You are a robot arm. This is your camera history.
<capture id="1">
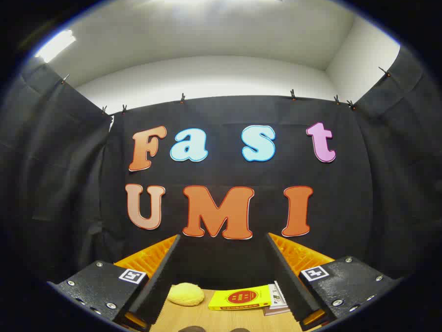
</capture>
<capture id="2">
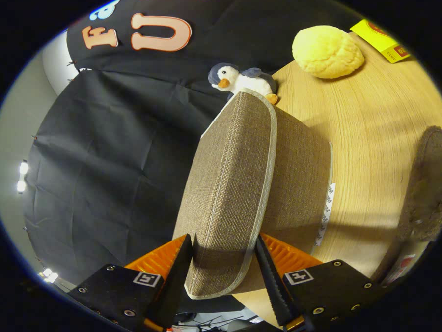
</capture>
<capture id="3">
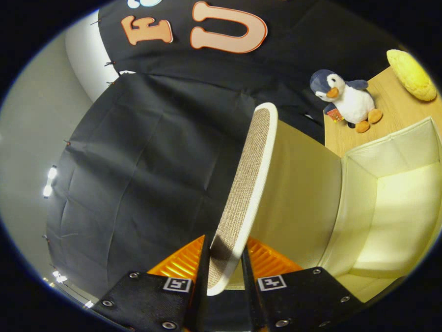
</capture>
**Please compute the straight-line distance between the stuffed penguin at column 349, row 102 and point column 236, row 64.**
0.583 m

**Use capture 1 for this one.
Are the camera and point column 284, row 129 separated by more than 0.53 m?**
yes

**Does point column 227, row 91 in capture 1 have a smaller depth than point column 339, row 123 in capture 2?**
no

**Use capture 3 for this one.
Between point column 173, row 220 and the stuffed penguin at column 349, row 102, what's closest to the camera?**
the stuffed penguin at column 349, row 102

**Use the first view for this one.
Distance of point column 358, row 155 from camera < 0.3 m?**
no

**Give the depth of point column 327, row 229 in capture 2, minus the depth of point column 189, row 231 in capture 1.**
-0.606 m

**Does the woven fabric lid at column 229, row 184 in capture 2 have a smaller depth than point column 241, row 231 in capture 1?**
yes

